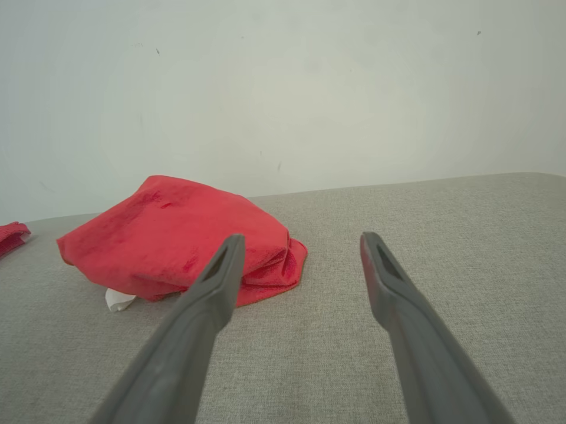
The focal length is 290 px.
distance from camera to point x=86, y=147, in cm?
69.4 cm
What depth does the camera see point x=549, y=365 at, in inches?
5.9 in
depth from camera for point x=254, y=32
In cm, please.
53.6 cm
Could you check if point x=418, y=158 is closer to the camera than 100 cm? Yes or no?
yes
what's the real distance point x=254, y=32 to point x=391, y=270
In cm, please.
56.7 cm
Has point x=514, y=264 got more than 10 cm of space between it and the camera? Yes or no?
yes
